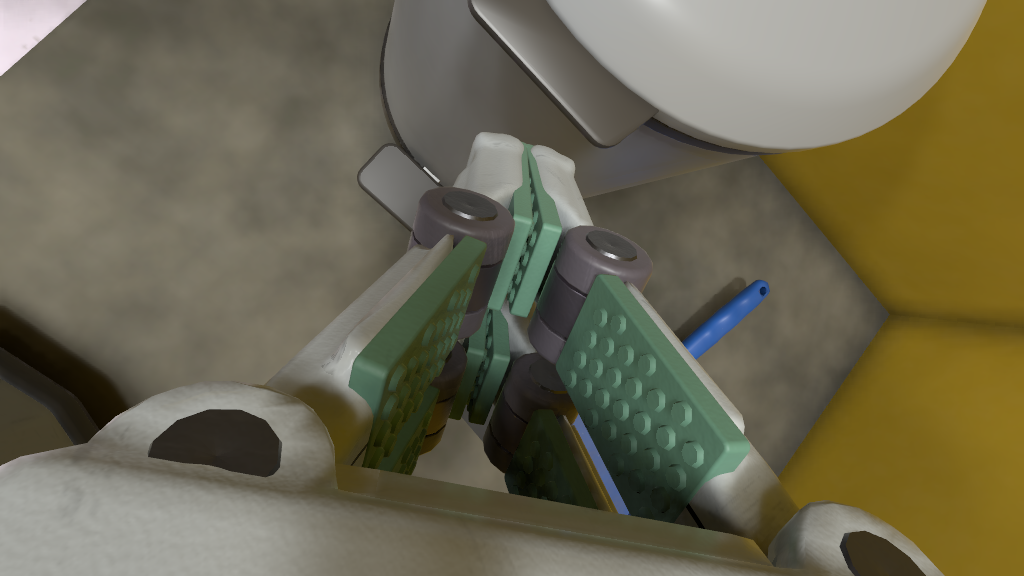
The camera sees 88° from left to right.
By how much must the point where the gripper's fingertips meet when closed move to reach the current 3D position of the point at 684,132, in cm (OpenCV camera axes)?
(6.9, -5.2, 7.2)

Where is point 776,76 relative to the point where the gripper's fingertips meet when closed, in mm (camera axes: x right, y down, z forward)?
(95, -66, 55)

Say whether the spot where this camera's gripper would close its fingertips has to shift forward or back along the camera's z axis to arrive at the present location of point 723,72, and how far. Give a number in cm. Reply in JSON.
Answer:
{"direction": "forward", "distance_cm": 5.2}

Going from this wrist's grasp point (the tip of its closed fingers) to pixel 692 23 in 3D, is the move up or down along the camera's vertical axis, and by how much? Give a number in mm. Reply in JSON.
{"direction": "up", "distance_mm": 79}

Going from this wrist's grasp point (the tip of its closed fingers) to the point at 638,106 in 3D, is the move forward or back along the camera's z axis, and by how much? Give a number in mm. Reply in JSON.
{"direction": "forward", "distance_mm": 59}

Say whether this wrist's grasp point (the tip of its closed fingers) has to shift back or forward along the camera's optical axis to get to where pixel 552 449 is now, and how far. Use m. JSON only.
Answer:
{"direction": "back", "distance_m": 0.039}

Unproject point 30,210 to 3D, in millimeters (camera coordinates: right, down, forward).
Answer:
(-385, -62, 426)

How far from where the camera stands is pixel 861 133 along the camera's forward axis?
0.709ft

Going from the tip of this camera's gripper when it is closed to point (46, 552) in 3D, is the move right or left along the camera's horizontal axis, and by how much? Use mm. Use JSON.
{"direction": "left", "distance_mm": 20}

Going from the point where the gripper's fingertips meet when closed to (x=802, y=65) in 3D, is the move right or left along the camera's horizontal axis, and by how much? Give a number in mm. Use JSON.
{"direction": "right", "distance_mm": 104}

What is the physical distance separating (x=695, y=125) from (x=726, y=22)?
34mm

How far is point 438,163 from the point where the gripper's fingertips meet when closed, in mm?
331

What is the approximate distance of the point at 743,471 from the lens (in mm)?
60

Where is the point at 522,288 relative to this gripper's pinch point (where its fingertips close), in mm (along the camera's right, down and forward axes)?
(6, 7, -31)

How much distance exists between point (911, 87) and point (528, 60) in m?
0.158

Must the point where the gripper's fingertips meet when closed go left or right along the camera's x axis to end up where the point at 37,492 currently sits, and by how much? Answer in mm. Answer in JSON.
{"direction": "left", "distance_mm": 23}

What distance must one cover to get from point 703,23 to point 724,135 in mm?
41

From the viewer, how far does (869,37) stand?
19.0 centimetres

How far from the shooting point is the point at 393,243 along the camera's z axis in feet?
1.682

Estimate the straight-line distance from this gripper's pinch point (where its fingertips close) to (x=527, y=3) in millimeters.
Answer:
97
